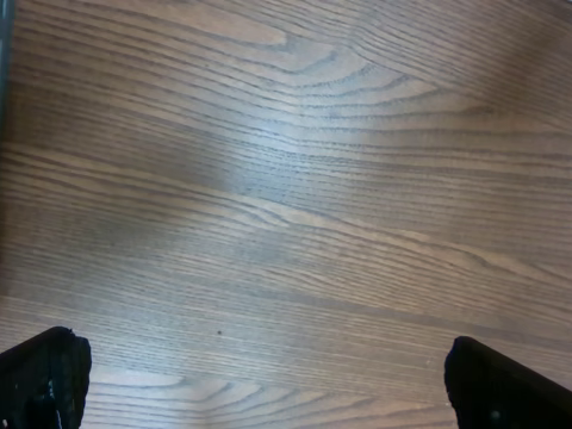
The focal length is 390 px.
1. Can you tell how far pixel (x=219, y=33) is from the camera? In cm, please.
Around 26.7 centimetres.
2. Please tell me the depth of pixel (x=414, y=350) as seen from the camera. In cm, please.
Around 37.2 centimetres.
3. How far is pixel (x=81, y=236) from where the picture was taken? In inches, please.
Around 10.8 inches.
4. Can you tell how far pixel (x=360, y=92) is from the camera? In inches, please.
Around 11.9 inches.
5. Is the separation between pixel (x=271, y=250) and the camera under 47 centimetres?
Yes.
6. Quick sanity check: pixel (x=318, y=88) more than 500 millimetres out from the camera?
No.
